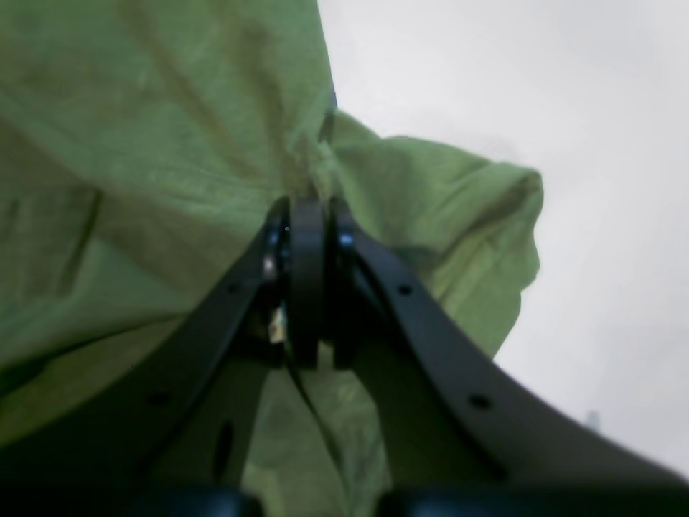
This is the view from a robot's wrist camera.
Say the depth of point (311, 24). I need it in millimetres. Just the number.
136
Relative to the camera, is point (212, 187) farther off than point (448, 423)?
yes
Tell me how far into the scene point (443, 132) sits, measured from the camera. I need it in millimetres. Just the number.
139
